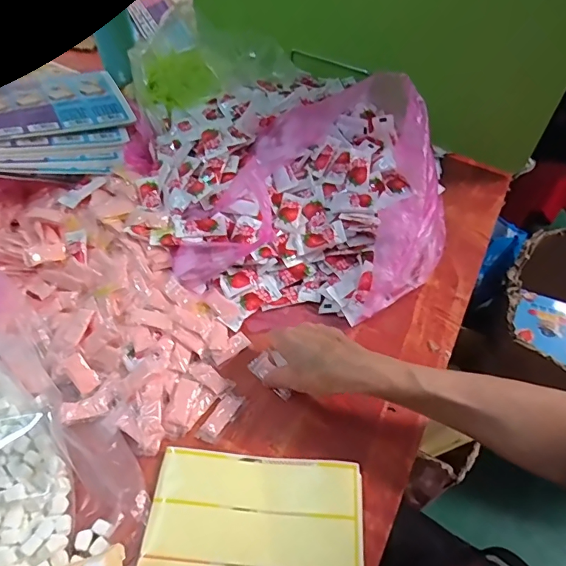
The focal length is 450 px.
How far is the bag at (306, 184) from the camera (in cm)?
53.1
